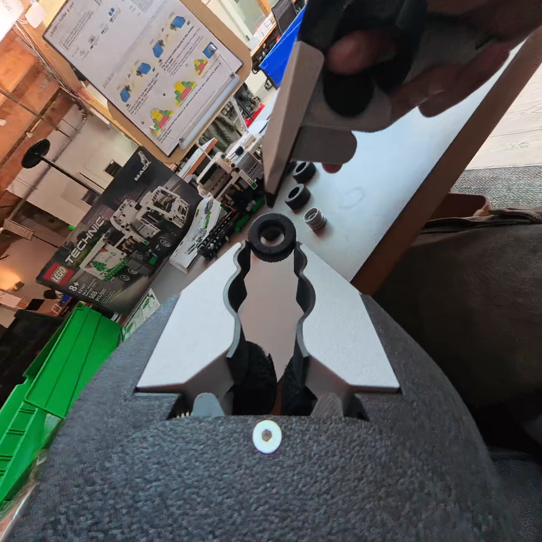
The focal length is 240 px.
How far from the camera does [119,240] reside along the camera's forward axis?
544mm

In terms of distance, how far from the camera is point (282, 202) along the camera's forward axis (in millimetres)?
323

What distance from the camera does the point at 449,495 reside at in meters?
0.04

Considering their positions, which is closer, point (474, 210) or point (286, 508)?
point (286, 508)

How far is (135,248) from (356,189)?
1.724ft

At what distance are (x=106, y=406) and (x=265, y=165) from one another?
120mm

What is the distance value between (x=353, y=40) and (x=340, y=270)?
0.433 feet

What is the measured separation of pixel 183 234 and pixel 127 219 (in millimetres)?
126

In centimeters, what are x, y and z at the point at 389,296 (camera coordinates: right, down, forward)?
(14.9, 3.1, 29.6)

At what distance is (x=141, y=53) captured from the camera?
1.895ft

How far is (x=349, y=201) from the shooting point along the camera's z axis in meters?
0.22

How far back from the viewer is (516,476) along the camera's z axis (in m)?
0.18

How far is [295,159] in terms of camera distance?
0.17 metres

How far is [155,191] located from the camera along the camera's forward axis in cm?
55.9

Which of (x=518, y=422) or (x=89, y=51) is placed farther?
(x=89, y=51)

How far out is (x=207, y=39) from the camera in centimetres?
56.3

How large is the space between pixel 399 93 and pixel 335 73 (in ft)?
0.18

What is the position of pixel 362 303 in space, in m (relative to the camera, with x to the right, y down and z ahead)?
(0.035, 0.012, 0.091)

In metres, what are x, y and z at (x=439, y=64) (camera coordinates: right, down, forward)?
(0.093, -0.114, 0.131)

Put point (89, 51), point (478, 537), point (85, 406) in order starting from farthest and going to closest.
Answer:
1. point (89, 51)
2. point (85, 406)
3. point (478, 537)

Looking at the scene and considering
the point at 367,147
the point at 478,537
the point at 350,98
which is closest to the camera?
the point at 478,537

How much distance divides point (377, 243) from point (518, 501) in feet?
0.68
